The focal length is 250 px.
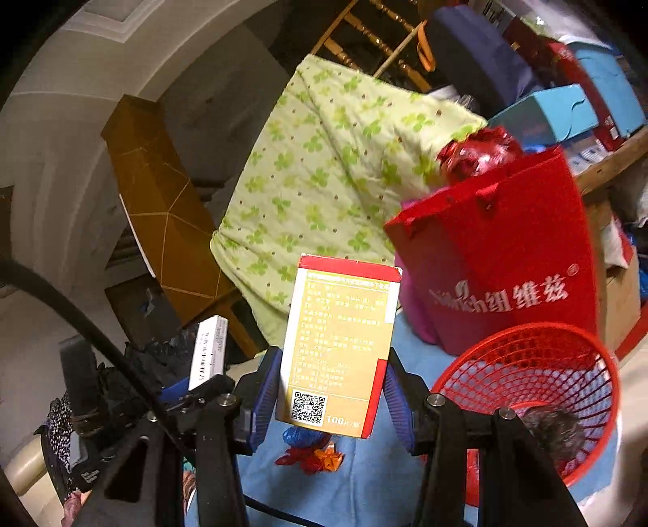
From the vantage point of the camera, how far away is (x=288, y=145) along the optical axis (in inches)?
45.68

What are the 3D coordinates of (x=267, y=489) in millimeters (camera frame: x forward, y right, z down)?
(390, -131, 440)

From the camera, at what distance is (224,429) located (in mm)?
62

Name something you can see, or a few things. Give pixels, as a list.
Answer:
- red mesh basket (567,345)
- dark crumpled wad (555,426)

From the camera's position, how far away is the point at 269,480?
0.416 metres

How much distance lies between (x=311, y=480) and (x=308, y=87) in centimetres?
156.0

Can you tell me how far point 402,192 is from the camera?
31.01 inches

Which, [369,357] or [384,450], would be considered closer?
[369,357]

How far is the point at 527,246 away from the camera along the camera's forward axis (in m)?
0.222

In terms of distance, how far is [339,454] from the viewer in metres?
0.393

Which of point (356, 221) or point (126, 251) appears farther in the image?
point (126, 251)

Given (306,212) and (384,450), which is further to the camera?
(306,212)

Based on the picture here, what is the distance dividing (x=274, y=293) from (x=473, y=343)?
1.012 metres

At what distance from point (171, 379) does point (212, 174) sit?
3.609 metres

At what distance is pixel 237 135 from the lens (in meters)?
2.973

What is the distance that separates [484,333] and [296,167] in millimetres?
1157

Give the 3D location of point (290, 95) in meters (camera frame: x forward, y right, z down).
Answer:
(1.092, -0.213, -1.076)

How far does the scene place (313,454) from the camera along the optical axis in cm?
41.3
